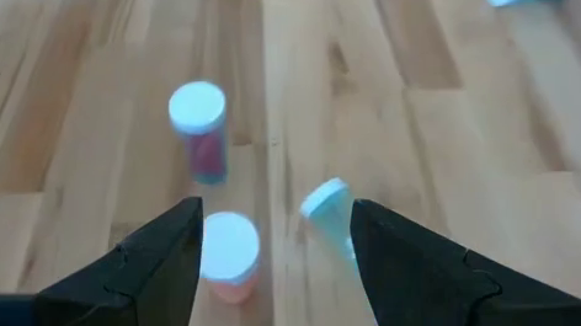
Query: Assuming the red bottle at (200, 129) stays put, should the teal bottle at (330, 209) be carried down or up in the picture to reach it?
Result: up
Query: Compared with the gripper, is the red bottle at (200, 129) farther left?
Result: yes
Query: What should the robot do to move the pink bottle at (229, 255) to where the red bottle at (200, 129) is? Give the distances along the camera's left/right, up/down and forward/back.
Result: left 0.015 meters, up 0.048 meters, forward 0.035 meters
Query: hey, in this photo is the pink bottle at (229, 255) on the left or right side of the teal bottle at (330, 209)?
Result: left
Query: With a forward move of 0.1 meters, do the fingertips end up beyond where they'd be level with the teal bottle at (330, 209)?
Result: yes
